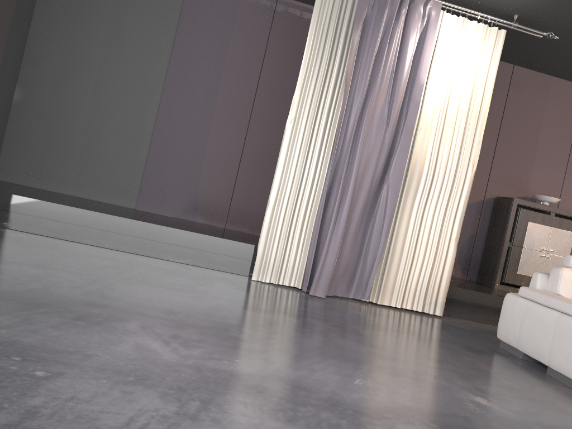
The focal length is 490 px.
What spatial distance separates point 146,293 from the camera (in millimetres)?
3185

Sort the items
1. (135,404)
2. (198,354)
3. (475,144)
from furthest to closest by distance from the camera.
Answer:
1. (475,144)
2. (198,354)
3. (135,404)

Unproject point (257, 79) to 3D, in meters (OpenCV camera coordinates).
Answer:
(-0.32, -1.25, 5.59)

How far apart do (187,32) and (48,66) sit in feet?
4.97

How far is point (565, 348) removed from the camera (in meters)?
3.30

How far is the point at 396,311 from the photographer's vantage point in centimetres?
457

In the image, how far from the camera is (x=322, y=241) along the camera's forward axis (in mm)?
4425

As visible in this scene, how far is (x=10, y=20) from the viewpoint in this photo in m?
4.75

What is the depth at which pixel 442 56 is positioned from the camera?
4696 millimetres

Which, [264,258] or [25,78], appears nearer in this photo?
[264,258]

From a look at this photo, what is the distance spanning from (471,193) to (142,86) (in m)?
4.05

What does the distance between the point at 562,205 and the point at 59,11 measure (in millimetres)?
6322

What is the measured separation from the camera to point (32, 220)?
4310 mm

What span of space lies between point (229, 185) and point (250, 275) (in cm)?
131

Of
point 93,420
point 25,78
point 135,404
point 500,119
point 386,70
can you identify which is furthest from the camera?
point 500,119

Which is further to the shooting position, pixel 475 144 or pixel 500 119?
pixel 500 119

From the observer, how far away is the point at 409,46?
4.48 meters

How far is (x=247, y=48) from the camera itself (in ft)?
18.2

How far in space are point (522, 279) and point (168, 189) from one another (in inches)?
164

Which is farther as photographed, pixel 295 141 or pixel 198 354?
pixel 295 141

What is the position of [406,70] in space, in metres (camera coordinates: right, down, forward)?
(1.09, -1.08, 4.48)

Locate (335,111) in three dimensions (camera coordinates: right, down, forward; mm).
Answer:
(457, -726, 4572)

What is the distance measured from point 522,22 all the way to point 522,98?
144 centimetres
